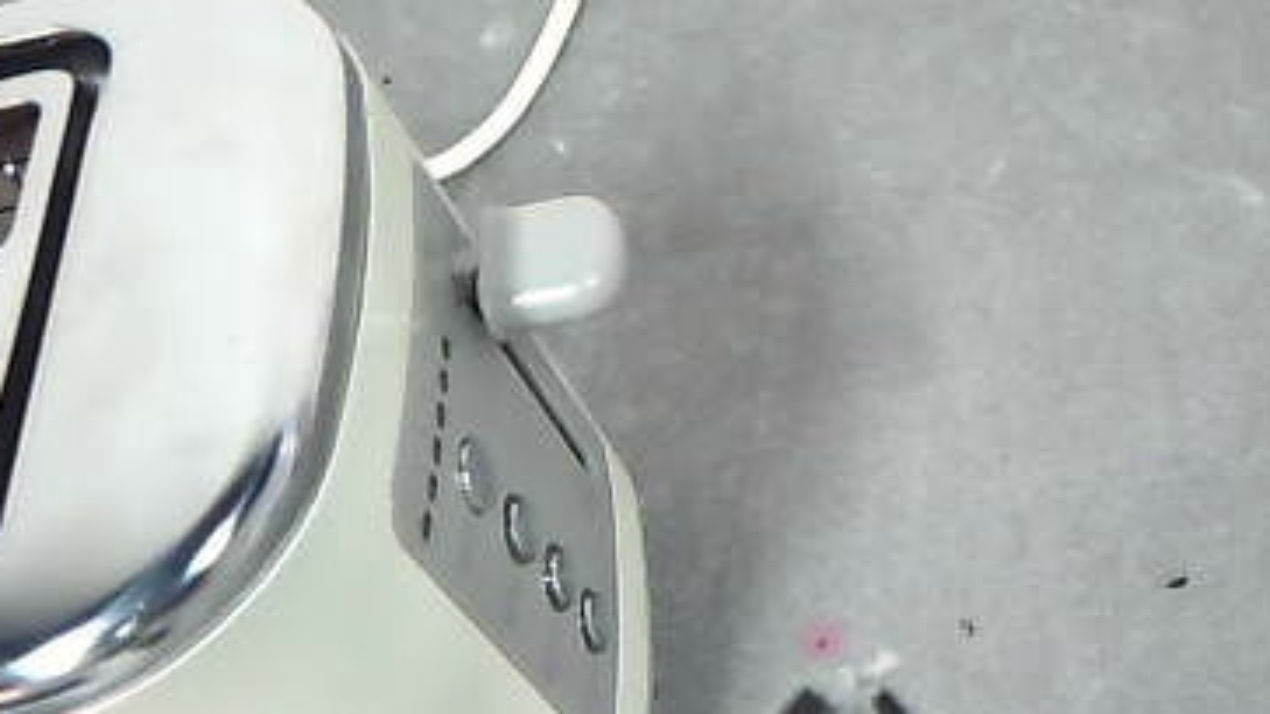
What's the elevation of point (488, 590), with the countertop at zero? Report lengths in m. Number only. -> 0.112
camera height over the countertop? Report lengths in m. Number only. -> 0.353
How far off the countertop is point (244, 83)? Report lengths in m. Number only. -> 0.178
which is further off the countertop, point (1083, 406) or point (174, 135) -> point (174, 135)
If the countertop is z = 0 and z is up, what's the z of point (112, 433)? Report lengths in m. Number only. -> 0.180
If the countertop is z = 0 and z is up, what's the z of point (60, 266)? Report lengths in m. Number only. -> 0.179
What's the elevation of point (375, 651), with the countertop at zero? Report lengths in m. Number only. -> 0.137
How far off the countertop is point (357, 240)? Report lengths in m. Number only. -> 0.170
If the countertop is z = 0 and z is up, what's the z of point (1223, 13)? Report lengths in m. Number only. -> 0.000
